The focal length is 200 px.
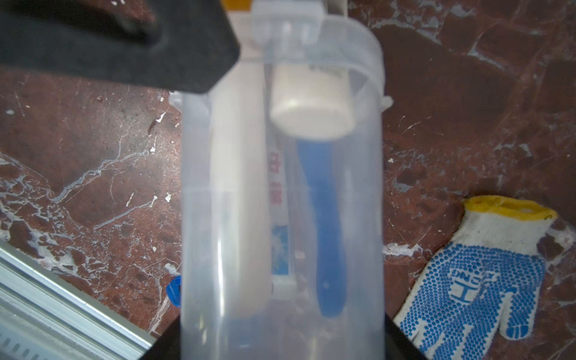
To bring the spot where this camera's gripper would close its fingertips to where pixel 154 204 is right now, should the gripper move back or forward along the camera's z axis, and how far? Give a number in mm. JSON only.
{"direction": "forward", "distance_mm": 92}

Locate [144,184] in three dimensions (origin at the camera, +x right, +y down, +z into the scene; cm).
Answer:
(-12.3, 0.3, 18.2)

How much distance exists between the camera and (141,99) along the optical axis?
0.531ft

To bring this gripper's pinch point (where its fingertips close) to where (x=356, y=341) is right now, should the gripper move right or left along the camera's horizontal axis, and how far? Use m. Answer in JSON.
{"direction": "right", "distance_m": 0.019}

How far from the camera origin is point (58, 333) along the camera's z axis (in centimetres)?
23.0

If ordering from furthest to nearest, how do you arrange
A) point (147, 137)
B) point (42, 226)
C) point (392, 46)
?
point (42, 226), point (147, 137), point (392, 46)

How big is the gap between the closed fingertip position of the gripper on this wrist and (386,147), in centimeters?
13.9

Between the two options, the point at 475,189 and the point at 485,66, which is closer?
the point at 485,66

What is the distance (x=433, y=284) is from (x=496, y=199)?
91mm

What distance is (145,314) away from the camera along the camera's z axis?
224 mm

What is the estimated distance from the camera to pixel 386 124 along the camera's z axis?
0.544ft

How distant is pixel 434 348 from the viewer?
0.222 m

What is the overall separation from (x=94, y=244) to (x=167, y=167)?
11.1cm

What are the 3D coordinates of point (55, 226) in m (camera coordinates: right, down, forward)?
(-0.217, 0.040, 0.194)

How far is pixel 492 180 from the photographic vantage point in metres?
0.178

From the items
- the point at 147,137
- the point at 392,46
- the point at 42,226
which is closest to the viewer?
the point at 392,46

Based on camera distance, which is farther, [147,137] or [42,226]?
[42,226]

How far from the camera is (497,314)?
21.2 cm

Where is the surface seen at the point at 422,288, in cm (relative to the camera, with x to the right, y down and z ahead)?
(14.2, 10.1, 20.4)

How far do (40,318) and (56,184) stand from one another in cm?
15.8

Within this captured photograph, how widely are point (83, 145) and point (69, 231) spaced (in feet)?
0.280

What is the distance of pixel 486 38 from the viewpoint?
0.148m

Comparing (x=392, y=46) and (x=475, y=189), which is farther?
(x=475, y=189)

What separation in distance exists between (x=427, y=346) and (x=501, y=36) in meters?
0.276

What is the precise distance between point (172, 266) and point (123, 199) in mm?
76

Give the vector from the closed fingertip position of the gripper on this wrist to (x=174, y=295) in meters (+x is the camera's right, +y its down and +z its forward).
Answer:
(-0.112, 0.060, 0.116)

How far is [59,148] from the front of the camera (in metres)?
0.174
